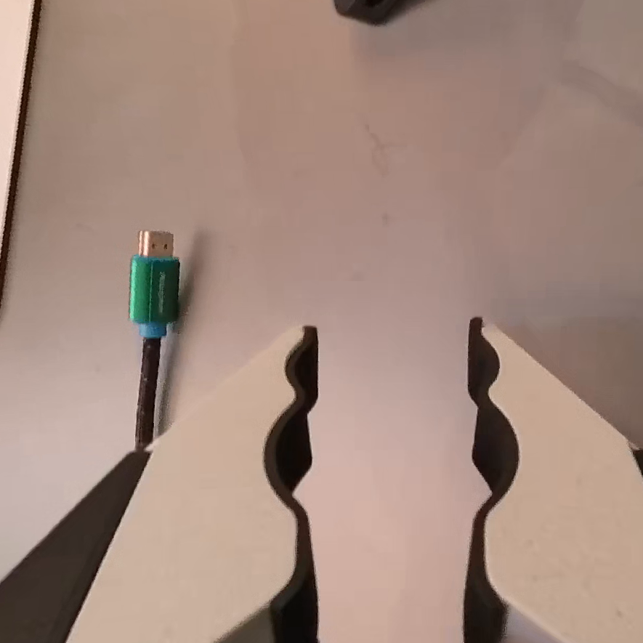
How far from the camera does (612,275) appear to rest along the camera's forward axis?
165mm

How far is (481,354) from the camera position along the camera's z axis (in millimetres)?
118

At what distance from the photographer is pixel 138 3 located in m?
0.288

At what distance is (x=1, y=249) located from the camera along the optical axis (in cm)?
32.8

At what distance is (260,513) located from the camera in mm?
80

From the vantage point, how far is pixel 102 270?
0.948 ft

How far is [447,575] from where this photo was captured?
7.16 inches

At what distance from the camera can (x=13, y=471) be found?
31.6 centimetres

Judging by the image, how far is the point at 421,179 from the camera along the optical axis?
202 millimetres
